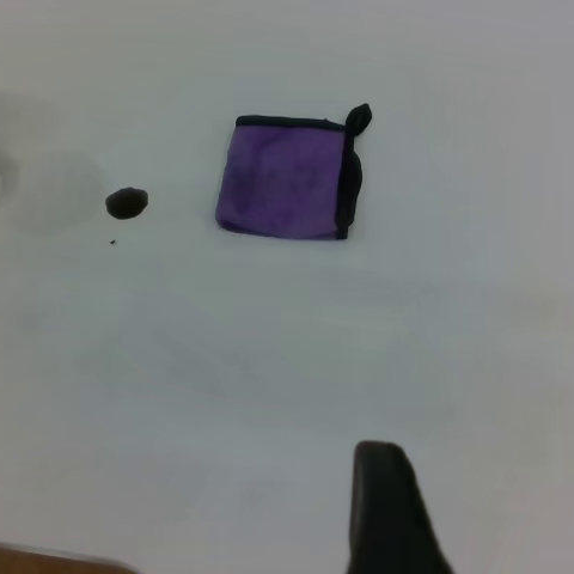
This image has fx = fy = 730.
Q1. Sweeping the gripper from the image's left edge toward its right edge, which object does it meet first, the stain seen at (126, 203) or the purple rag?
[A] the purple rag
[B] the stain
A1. [B] the stain

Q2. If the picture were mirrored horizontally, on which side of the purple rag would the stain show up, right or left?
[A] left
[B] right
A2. [B] right

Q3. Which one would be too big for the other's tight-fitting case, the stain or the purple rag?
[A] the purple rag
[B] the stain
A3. [A] the purple rag

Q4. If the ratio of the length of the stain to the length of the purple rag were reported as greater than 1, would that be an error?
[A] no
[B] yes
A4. [B] yes

